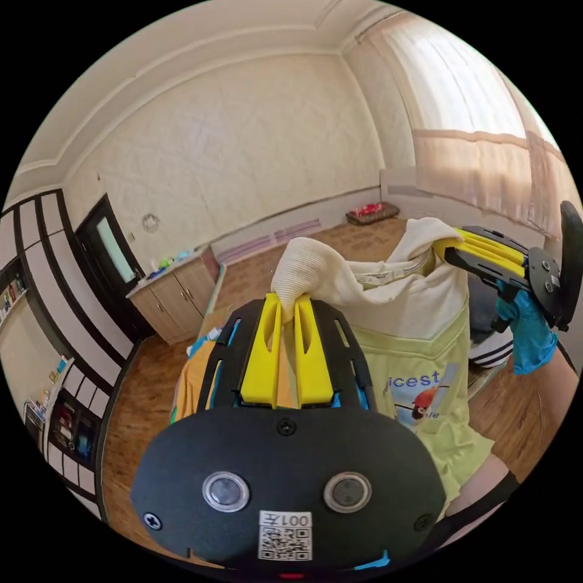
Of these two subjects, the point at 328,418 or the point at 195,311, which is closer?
the point at 328,418

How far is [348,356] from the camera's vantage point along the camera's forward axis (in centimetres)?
7.7

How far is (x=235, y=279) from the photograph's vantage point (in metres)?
1.658

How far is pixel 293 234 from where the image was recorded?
80.01 inches

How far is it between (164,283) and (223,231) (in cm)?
95.0

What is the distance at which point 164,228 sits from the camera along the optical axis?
170.1 centimetres

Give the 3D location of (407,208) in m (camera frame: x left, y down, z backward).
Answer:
(-1.384, -1.046, -1.658)

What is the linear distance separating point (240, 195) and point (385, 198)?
1914 millimetres

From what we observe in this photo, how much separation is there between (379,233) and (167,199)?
2.466 metres

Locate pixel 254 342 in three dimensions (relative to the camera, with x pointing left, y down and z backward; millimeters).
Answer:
(20, 24, -82)

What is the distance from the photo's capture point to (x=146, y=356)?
205.1 cm

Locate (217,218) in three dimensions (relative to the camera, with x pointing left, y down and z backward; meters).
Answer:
(0.928, -0.913, -1.812)

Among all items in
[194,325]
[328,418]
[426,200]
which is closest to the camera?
[328,418]

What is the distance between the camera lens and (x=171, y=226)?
5.618 ft

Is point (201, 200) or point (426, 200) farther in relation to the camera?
point (201, 200)

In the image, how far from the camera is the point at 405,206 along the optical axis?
1686 mm

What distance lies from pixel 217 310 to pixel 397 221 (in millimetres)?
2092

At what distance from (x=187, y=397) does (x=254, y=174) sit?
210.8cm

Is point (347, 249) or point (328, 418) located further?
point (347, 249)

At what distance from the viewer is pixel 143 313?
1.719 meters

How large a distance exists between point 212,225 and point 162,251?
0.804m

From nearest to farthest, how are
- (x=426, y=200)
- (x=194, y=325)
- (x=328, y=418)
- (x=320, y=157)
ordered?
(x=328, y=418)
(x=426, y=200)
(x=320, y=157)
(x=194, y=325)

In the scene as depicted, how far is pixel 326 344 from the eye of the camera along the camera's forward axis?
0.083 meters
